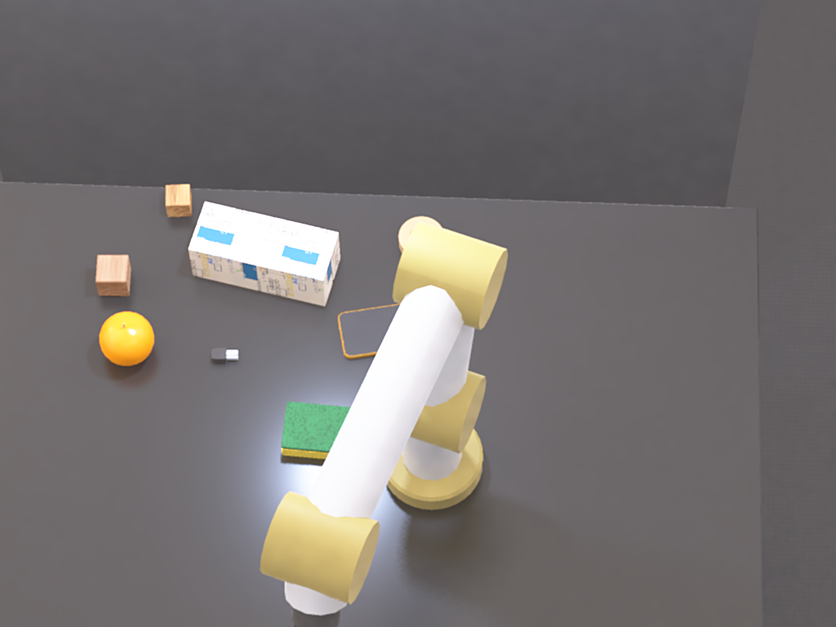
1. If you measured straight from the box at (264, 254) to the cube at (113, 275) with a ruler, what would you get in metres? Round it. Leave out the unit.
0.2
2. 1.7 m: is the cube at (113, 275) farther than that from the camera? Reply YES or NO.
YES.
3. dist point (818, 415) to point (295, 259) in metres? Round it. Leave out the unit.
1.3
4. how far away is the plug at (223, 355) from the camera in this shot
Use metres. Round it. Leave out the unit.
3.8
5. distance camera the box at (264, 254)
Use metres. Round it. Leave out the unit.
3.8
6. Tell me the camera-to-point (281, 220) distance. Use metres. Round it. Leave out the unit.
3.8
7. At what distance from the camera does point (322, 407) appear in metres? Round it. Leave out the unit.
3.8
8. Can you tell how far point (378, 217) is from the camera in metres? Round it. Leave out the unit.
3.9
